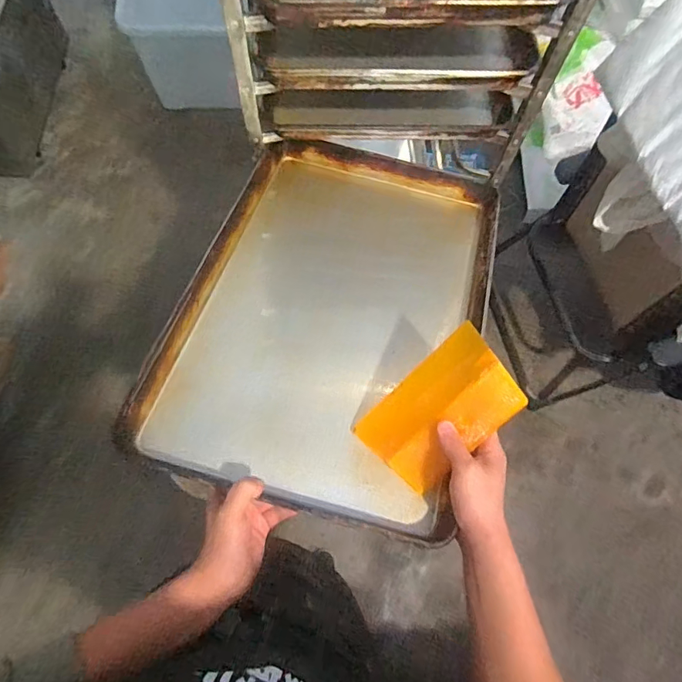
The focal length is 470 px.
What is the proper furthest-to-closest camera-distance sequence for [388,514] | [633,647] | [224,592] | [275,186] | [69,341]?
1. [69,341]
2. [633,647]
3. [275,186]
4. [388,514]
5. [224,592]

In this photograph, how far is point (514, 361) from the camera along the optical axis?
1.82m

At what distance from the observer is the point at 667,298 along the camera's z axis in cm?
115.4

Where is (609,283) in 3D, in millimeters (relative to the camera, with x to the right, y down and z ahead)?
(800, -172, 1412)

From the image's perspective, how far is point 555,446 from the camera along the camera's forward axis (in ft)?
5.49

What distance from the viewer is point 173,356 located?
62.6 centimetres

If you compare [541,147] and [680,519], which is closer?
[680,519]

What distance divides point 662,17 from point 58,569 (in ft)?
6.68

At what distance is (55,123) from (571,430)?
8.451ft

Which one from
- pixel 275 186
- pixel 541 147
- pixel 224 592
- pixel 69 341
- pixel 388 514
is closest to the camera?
pixel 224 592

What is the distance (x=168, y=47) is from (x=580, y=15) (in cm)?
185.8

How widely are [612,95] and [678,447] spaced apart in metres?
1.29

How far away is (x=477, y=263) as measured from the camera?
76.4 centimetres

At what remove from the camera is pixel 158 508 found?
5.229 feet

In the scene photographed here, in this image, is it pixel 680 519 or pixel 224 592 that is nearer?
pixel 224 592

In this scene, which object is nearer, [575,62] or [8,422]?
[8,422]

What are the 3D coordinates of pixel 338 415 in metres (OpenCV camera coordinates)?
(-0.004, 0.098, 0.620)

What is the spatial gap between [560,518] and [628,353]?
0.62 metres

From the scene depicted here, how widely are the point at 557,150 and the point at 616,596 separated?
5.361 feet

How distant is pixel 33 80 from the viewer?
2.06m

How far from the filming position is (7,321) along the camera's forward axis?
1.74 m

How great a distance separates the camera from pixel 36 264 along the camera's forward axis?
5.969 ft

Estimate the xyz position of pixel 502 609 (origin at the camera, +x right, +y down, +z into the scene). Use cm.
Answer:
(15.6, 26.0, 45.7)
